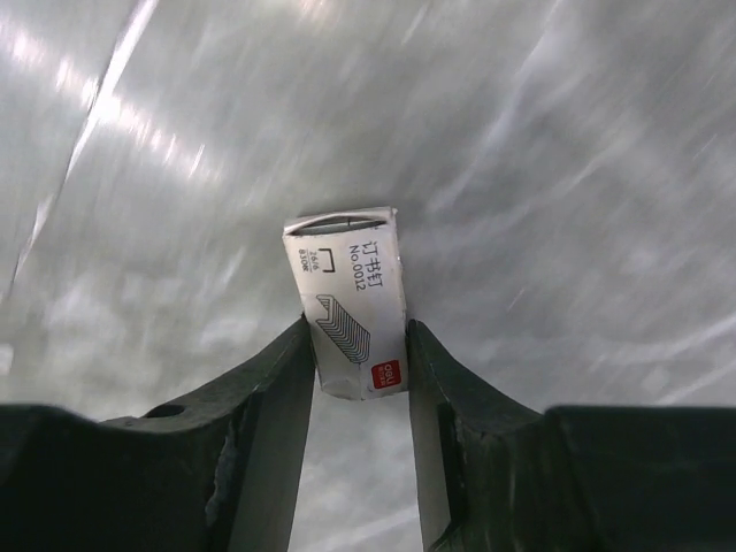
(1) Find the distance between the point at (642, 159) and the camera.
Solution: 13.2 cm
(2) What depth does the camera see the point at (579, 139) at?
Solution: 12.9 cm
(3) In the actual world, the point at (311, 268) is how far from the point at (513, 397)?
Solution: 9.1 cm
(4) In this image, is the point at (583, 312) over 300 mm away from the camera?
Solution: nope
